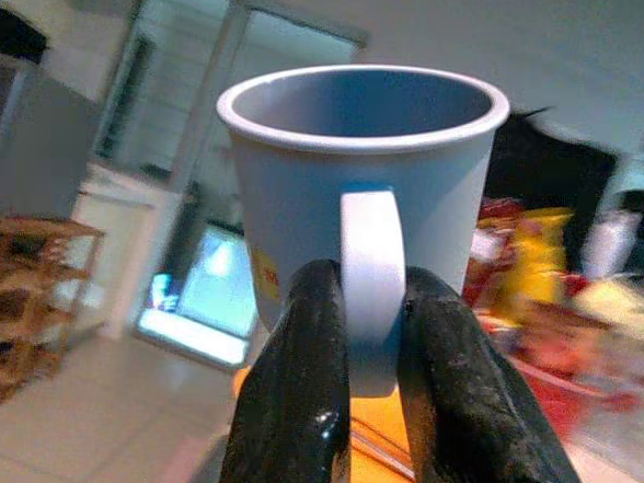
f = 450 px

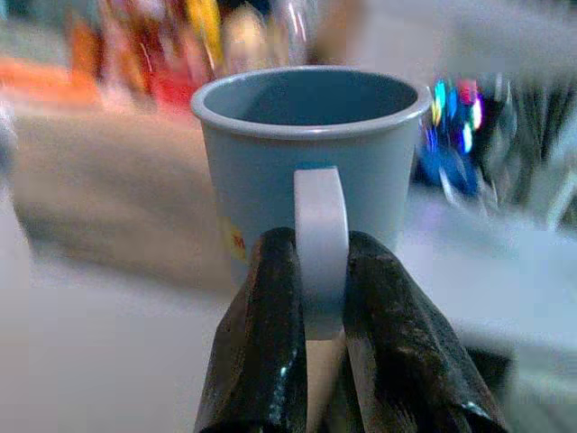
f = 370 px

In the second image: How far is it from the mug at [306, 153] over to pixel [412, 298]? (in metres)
0.049 m
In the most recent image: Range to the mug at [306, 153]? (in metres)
0.099 m
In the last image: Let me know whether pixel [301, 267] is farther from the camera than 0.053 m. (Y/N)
Y
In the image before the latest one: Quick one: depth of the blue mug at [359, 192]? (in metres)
0.101 m
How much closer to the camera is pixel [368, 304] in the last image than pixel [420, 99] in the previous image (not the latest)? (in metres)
0.088 m
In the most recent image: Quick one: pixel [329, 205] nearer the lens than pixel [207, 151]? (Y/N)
Y
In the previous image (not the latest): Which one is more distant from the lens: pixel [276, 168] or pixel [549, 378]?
pixel [549, 378]
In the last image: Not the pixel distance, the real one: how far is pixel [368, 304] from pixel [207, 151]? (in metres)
0.086 m
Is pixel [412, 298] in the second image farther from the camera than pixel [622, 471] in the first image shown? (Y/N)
N
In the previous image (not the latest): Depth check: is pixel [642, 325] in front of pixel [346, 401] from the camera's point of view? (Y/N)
N
